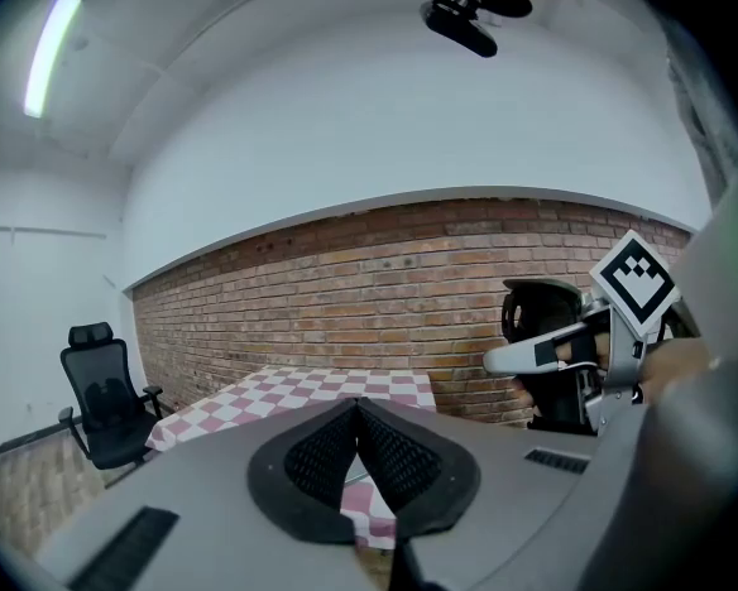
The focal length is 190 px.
The z-distance from the camera to the checked table at [293, 390] is 63.0 centimeters.
Point [461, 258] and the checked table at [293, 390] are 82.8 centimeters apart.
The camera's distance to point [423, 268] is greater than its distance to point [410, 167] by 13.9 centimeters.
The distance between the lens and point [217, 428] is 37.1 centimeters.
The image puts point [461, 258] at a depth of 72.6 centimeters.
Point [217, 428] and point [382, 272] sit about 78.6 centimeters from each other.
